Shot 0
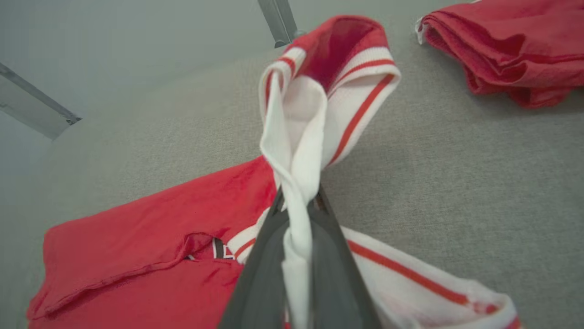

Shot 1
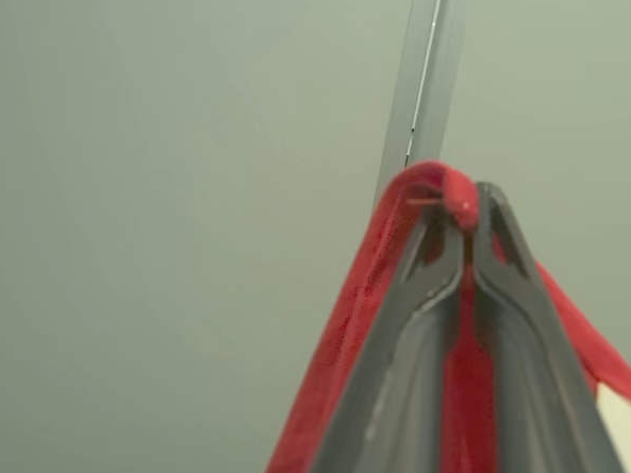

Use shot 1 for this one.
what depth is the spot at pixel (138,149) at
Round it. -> About 0.51 metres.
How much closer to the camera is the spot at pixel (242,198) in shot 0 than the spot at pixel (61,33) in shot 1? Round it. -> 0.28 metres.
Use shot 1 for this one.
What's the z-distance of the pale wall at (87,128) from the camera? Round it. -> About 0.49 metres.
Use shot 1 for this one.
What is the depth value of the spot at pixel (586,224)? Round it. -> About 0.63 metres.
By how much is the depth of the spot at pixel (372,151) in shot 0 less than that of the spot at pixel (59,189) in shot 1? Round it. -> 0.31 metres.
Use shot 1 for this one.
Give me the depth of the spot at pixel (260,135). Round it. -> About 0.53 metres.
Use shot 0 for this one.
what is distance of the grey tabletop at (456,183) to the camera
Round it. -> About 0.16 metres.
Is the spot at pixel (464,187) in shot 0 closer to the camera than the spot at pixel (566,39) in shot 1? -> Yep.
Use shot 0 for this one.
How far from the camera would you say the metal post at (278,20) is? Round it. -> About 0.56 metres.
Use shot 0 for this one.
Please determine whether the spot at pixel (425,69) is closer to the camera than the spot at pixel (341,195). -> Nope.
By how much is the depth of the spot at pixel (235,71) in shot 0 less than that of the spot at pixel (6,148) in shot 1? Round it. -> 0.13 metres.
